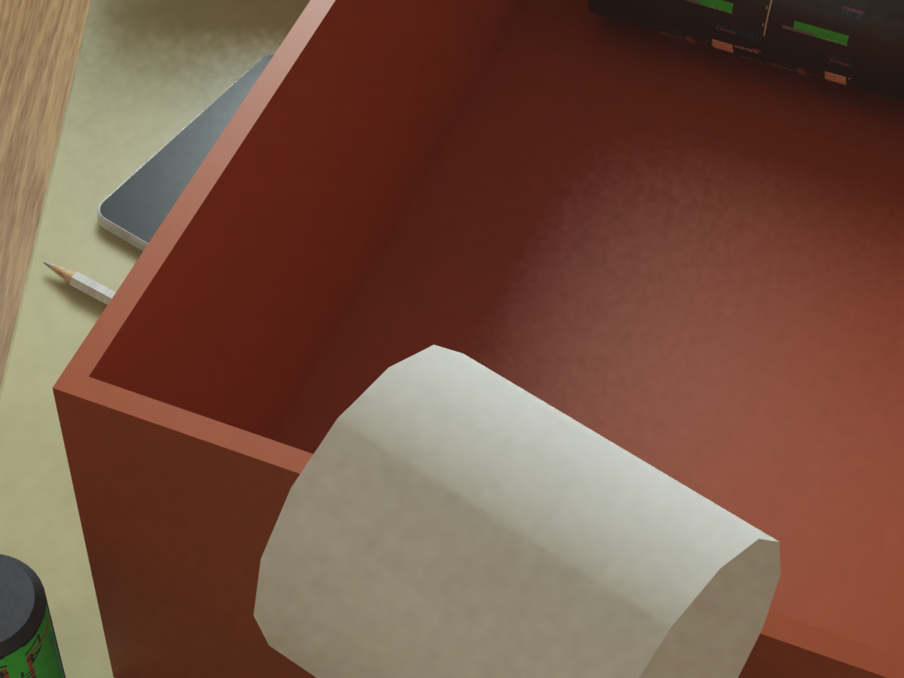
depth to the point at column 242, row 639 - 1.03 m
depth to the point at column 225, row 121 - 1.33 m
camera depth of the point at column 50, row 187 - 1.31 m
